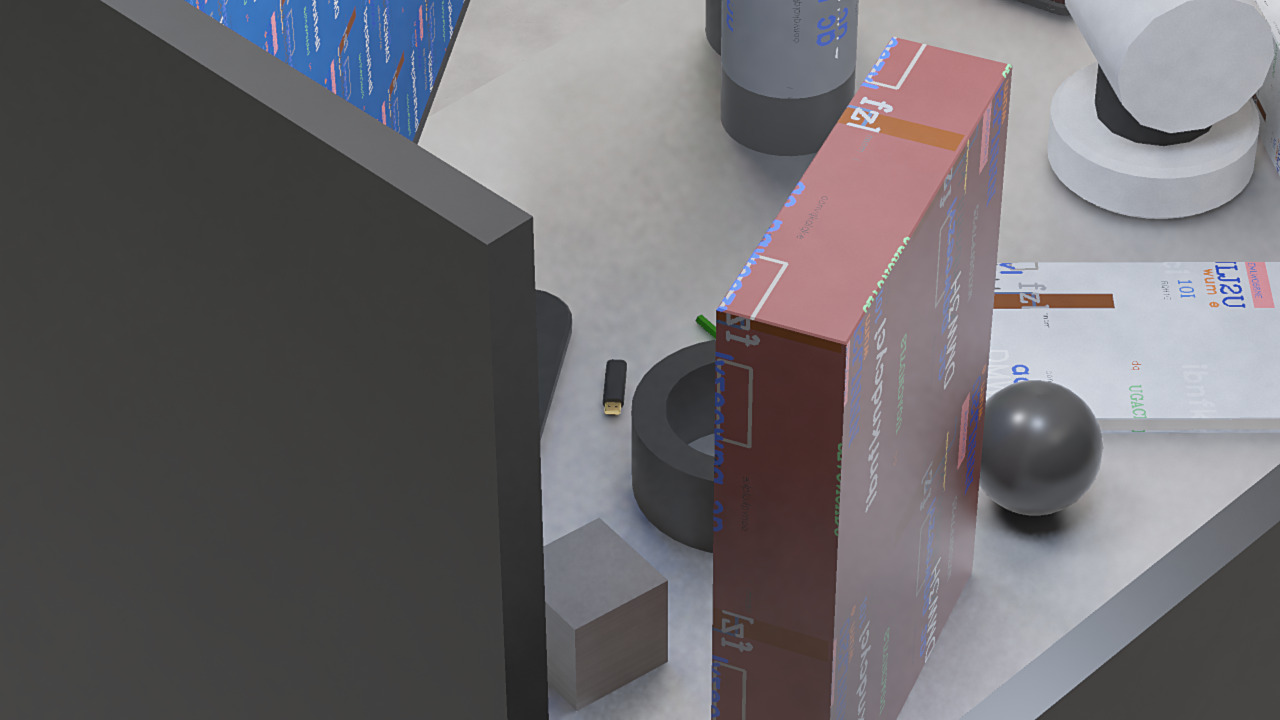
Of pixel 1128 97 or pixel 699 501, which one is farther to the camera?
pixel 1128 97

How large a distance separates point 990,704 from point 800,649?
0.661 ft

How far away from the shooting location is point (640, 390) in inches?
67.96

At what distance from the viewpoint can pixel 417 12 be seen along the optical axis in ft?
5.727

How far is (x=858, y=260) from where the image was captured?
4.579 ft

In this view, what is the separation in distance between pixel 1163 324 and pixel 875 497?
40.3cm

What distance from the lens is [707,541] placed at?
170.2 centimetres

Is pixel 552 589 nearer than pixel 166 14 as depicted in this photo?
No

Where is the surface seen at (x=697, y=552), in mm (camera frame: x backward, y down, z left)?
(-1707, 95, -28)

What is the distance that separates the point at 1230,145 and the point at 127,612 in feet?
2.472

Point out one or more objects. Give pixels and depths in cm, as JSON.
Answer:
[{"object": "book", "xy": [1145, 341], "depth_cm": 181.1}, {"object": "box", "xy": [859, 399], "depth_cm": 139.8}]

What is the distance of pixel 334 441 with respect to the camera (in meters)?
1.217

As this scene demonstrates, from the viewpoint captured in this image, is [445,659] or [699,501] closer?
[445,659]

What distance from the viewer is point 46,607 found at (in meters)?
1.470

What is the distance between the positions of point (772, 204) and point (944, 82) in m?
0.435

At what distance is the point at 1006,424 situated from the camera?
1.688 meters

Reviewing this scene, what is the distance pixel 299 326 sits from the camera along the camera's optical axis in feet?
3.923

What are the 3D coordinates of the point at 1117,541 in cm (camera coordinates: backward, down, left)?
(-171.1, 8.9, -23.5)
